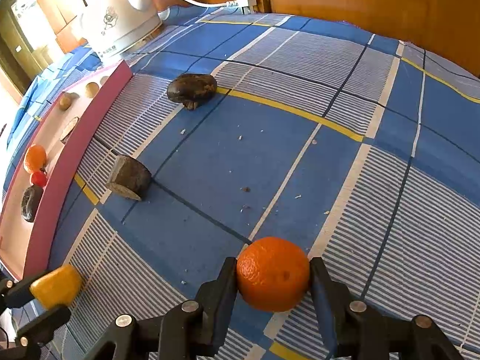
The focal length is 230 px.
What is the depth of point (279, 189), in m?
0.153
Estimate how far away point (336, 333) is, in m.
0.068
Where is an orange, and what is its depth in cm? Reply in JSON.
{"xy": [272, 267], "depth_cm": 10.1}
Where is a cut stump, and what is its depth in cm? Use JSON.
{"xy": [129, 180], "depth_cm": 13.9}
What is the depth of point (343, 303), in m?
0.082
